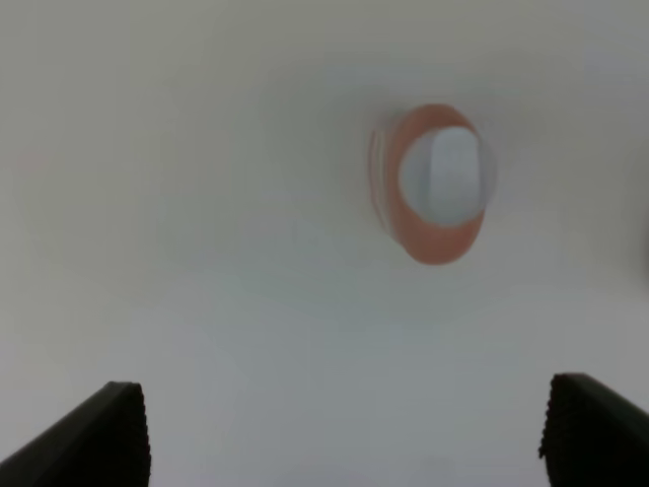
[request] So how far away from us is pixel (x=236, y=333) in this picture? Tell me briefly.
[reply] 29.0 centimetres, roughly.
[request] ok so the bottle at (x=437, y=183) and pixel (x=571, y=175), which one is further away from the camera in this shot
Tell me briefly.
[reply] Pixel (x=571, y=175) is further.
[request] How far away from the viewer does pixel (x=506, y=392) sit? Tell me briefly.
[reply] About 29.5 centimetres.
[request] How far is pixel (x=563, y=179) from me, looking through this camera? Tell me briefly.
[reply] That's 28.1 centimetres.
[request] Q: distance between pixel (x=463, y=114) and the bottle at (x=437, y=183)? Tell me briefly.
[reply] About 11.8 centimetres apart.
